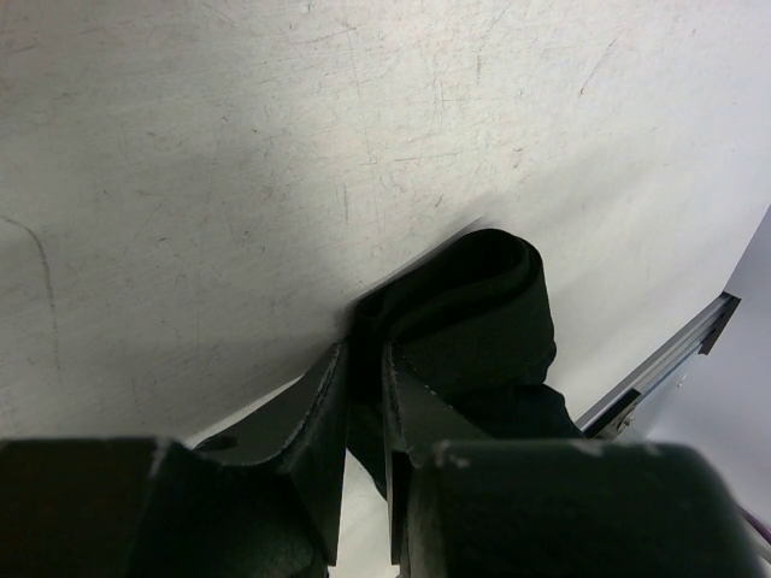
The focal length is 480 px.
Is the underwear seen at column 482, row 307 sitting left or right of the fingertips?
right

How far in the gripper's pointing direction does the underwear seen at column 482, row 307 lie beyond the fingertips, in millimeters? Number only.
15

